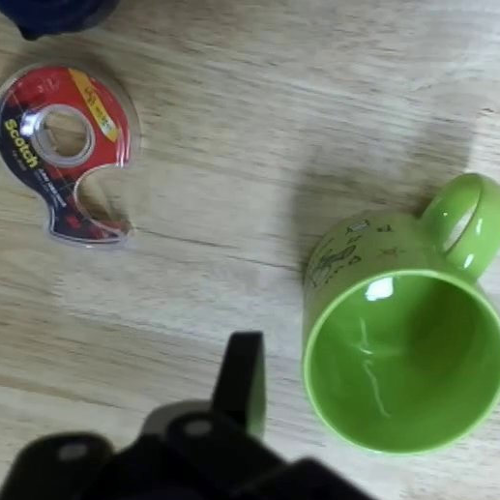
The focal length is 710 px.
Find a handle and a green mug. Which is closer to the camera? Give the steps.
Handle: at (474, 194), depth ≈ 30.0 cm
Green mug: at (405, 364), depth ≈ 37.1 cm
Compare the depths: 30.0 < 37.1
Closer to the camera: handle
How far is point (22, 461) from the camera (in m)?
0.106
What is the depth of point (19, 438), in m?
0.407
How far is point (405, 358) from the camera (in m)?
0.376
